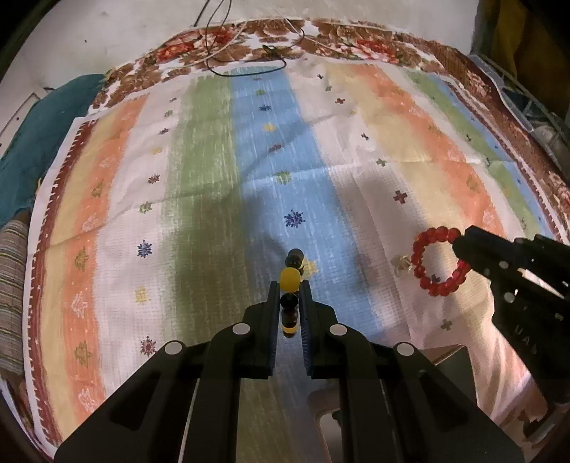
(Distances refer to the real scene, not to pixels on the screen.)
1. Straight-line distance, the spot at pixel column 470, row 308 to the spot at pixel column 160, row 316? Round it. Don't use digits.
Fourteen inches
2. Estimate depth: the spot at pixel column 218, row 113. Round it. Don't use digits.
Thirteen inches
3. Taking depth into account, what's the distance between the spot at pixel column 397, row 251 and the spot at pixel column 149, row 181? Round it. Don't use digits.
Fourteen inches
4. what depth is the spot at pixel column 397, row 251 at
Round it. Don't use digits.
Nine inches
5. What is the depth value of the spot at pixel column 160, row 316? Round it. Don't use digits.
Eight inches
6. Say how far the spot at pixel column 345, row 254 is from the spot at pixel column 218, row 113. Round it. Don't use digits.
Thirteen inches
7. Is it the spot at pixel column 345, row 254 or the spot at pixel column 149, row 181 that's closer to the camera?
The spot at pixel column 345, row 254
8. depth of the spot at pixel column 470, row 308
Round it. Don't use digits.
Eight inches
